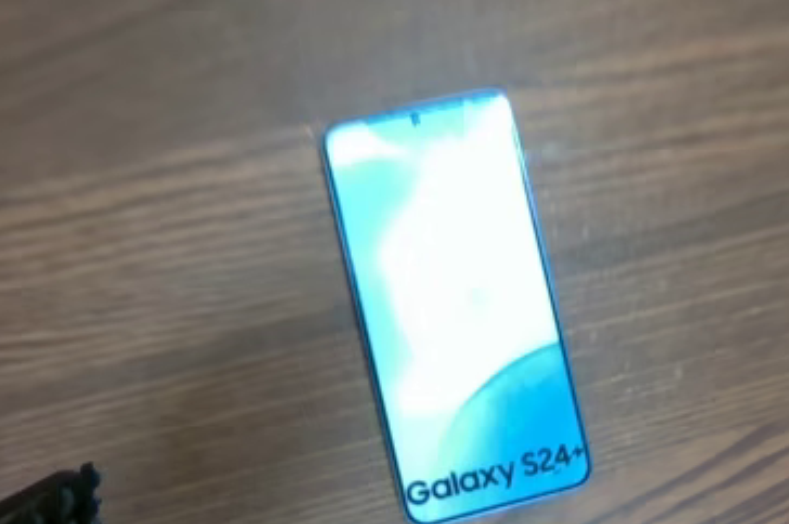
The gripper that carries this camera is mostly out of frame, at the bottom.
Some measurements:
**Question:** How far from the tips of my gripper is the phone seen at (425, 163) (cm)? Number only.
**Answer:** 19.4

